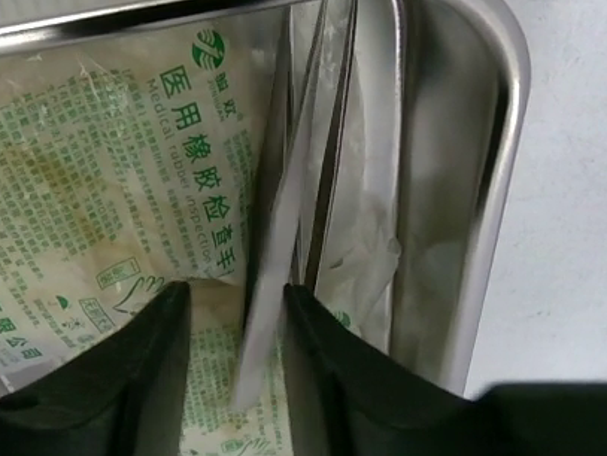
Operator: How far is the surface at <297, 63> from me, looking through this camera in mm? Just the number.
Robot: 136
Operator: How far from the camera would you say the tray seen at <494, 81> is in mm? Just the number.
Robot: 112
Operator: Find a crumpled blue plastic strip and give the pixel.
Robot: not in this picture
